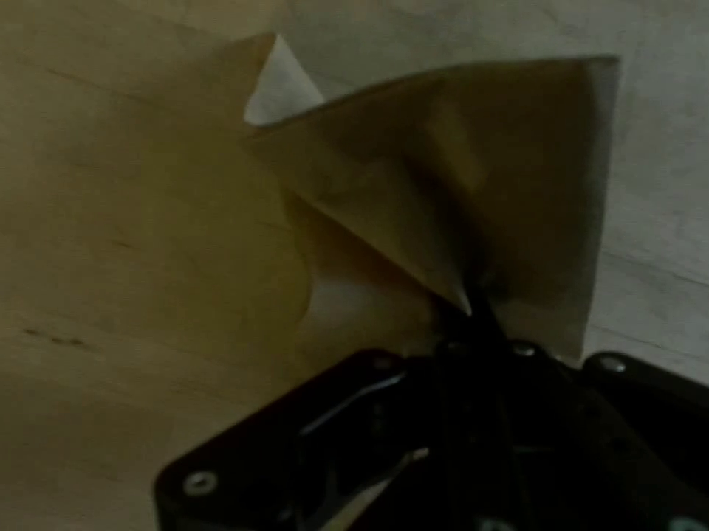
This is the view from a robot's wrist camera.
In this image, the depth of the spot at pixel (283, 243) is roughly 16.8 cm.
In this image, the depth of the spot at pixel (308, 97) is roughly 15.8 cm.
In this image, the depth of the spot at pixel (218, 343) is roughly 17.4 cm.
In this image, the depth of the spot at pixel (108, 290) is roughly 17.0 cm.
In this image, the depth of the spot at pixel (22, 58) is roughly 15.5 cm.
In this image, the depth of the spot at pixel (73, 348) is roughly 17.4 cm.
